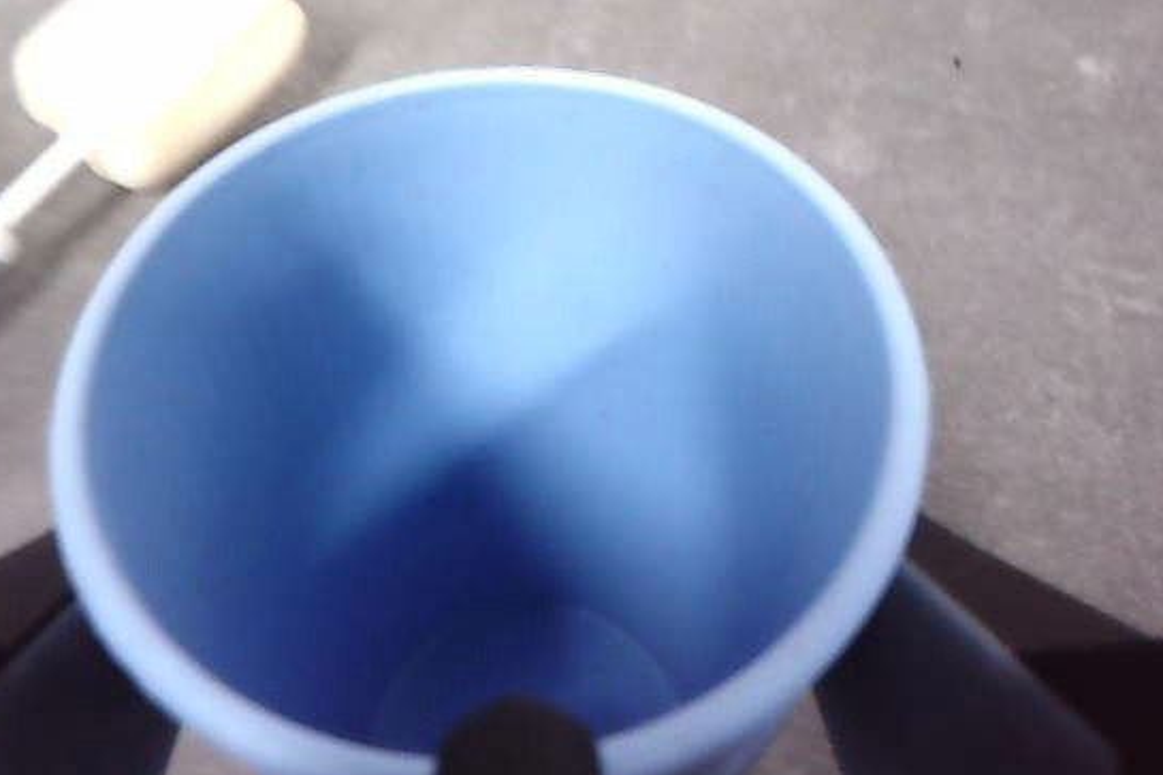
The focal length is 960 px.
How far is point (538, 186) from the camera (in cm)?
12.5
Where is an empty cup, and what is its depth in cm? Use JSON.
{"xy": [489, 396], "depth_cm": 14.4}
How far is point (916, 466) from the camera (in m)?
0.08
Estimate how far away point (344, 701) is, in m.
0.14
